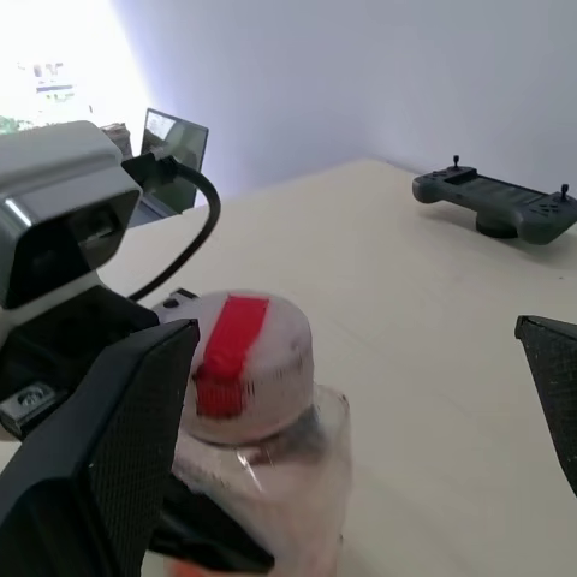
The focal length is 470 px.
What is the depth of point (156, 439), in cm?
7.7
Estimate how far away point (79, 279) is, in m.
0.160
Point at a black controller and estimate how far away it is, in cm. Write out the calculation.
Position in the image: (497, 207)
Edges: (414, 181), (575, 222)
Span in pixels = sqrt((575 - 414)**2 + (222 - 181)**2) = 166 px
Physical span ~ 21.0 cm
Distance from the camera = focal length * physical span / span in pixels = 470 * 21.0 / 166 = 59.5 cm
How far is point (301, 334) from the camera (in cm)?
12.3
